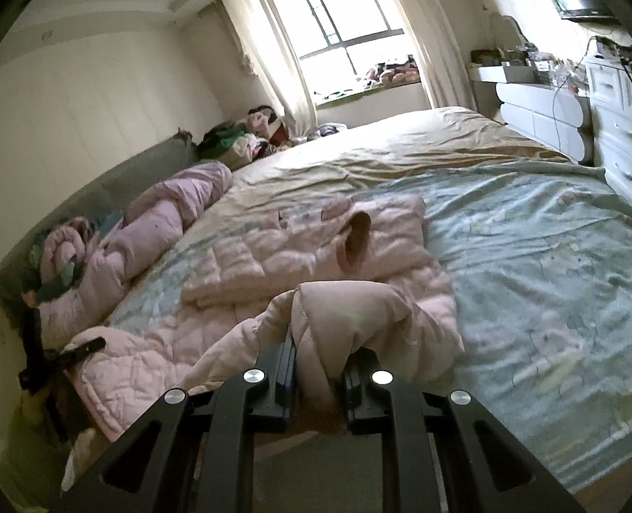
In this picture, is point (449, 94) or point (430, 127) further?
point (449, 94)

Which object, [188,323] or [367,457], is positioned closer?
[367,457]

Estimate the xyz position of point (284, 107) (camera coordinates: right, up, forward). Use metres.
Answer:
(-0.343, 1.604, 2.452)

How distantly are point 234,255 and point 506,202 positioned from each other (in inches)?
21.98

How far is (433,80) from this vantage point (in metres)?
1.97

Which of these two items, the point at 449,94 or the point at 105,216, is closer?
the point at 105,216

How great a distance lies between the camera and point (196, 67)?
7.849ft

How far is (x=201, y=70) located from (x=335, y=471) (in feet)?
12.29

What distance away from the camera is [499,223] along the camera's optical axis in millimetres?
366

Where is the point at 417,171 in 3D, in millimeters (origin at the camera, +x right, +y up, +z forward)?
(276, 234, 647)

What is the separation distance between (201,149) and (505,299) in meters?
2.47

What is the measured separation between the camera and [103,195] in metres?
1.26

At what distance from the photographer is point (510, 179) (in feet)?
1.46

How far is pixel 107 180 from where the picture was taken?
52.30 inches

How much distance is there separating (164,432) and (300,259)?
35.9 cm

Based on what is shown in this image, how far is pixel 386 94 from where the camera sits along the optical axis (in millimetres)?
2332

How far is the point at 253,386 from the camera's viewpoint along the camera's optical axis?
69 mm
